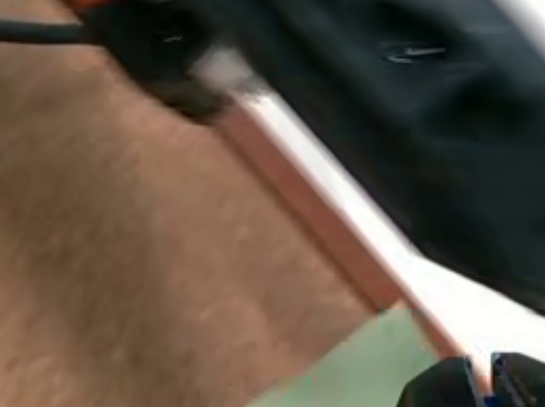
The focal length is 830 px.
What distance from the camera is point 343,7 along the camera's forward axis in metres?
0.120

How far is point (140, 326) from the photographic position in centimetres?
20.7

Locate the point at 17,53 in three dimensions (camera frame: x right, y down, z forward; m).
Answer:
(-0.068, -0.040, 0.243)

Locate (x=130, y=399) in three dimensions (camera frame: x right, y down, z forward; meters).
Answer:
(-0.033, 0.046, 0.193)

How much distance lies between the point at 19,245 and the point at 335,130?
107 mm

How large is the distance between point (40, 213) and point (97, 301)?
0.026 metres

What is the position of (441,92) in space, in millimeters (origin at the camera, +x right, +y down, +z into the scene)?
(23, -15, 113)

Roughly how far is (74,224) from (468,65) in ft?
0.431

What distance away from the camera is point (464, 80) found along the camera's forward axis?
0.112m

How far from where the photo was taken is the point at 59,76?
24.6 centimetres

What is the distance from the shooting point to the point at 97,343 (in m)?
0.198

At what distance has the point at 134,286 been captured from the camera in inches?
8.41

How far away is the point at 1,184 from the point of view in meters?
0.213

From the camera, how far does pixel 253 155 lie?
27.0 cm

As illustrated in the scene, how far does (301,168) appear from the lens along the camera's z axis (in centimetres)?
28.1
